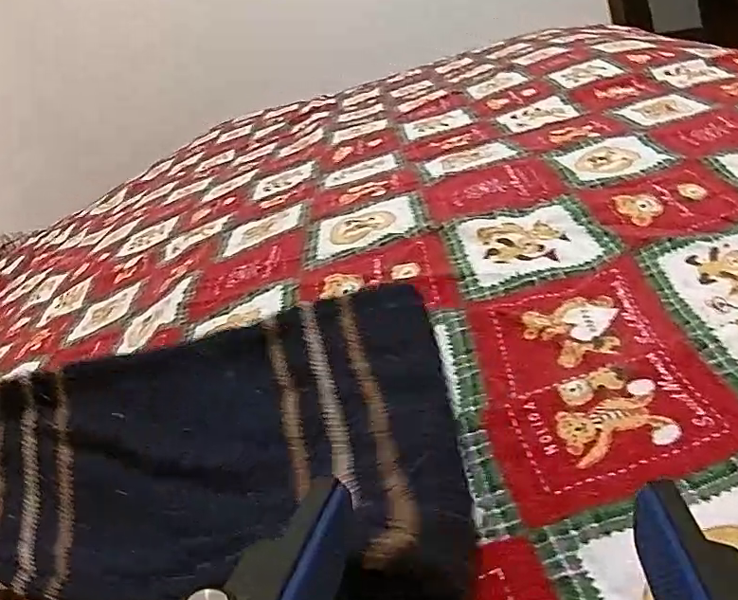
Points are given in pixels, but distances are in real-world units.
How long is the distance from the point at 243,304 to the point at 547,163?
24.7 cm

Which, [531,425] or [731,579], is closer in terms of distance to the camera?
[731,579]

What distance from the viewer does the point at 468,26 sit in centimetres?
193.6

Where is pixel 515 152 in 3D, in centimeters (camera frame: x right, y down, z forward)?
(12.0, -12.6, 46.7)

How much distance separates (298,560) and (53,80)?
7.198 ft

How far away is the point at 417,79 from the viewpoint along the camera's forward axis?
1063 millimetres

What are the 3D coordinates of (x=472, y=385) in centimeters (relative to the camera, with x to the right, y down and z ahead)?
(4.5, 3.7, 24.8)

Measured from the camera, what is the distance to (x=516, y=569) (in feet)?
0.52

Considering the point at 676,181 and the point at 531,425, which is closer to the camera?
the point at 531,425

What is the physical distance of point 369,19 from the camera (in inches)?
74.24

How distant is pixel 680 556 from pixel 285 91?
81.01 inches

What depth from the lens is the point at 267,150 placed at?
925mm

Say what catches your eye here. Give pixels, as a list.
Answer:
- sleeve (180, 444)

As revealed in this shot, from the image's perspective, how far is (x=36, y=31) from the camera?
1671 mm

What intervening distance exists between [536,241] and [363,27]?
182.4 centimetres

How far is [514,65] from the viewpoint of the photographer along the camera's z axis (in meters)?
0.78

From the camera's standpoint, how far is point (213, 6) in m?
1.78

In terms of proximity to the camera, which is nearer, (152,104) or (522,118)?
(522,118)
